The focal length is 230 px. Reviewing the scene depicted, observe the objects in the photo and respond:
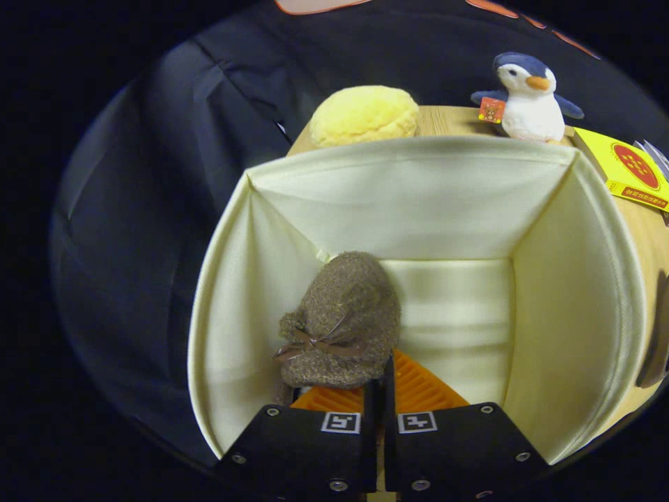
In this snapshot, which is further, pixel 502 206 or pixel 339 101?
pixel 339 101

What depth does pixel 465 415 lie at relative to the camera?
0.164 ft

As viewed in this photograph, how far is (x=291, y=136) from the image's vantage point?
71.9 cm

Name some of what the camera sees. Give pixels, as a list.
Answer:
- open cream storage box [576,293]
- plush penguin [528,97]
- brown fuzzy shoe [341,324]
- worktop [654,243]

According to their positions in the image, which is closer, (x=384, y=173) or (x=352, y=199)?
(x=384, y=173)

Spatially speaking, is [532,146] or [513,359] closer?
[532,146]

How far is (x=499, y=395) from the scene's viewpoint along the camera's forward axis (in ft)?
0.447

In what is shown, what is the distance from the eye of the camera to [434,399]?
7.1 centimetres

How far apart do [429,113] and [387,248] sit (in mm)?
383

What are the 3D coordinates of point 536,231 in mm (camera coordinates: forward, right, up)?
(123, 151, 20)

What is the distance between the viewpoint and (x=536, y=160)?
74 millimetres

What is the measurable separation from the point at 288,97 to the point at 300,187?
0.693 metres

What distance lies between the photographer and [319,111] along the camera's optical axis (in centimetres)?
28.0

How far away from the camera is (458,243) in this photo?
0.180 metres

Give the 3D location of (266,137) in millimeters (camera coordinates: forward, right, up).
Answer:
(680, -256, 444)

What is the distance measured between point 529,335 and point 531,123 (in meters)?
0.327

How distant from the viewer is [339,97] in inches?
10.09

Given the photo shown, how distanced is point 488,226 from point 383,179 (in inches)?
3.73
